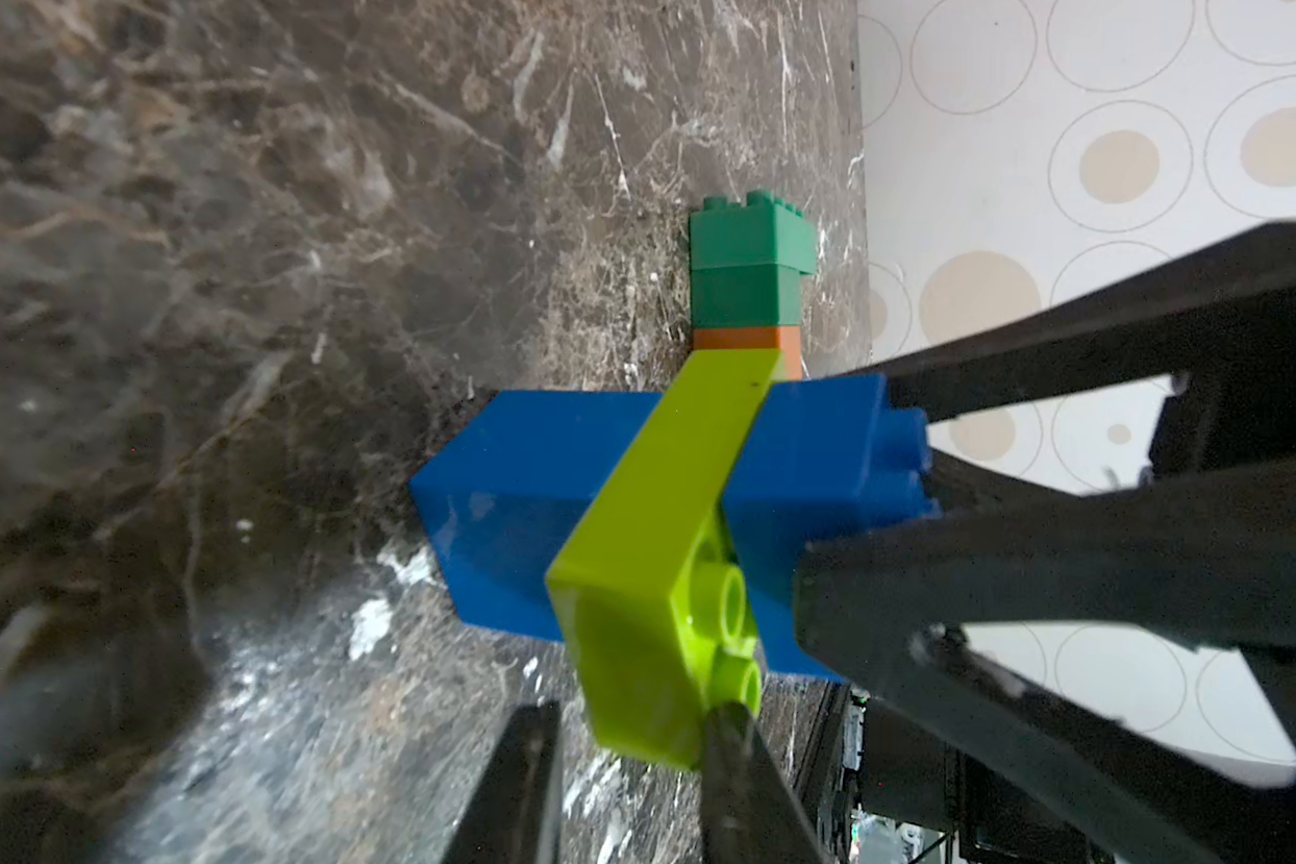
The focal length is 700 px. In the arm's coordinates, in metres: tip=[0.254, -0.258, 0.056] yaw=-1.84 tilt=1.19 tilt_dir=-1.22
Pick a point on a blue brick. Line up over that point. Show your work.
Blue brick: at (833, 459)
Where the gripper would land: (626, 740)
Error right in the image: about 0.013 m
Error up in the image: about 0.035 m
Image right, in the arm's axes = (cos(yaw), sin(yaw)) = (cos(-1.84), sin(-1.84)) = (-0.266, -0.964)
Image up, in the arm's axes = (-sin(yaw), cos(yaw)) = (0.964, -0.266)
Move = error right * image right + error up * image up = 0.013 * (-0.266, -0.964) + 0.035 * (0.964, -0.266) = (0.030, -0.022) m
New position = tip + move = (0.254, -0.258) + (0.030, -0.022) = (0.284, -0.280) m
Distance to move = sqrt(0.030^2 + (-0.022)^2) = 0.037 m
Already lined up (within 0.02 m)? 0.037 >= 0.02, so no
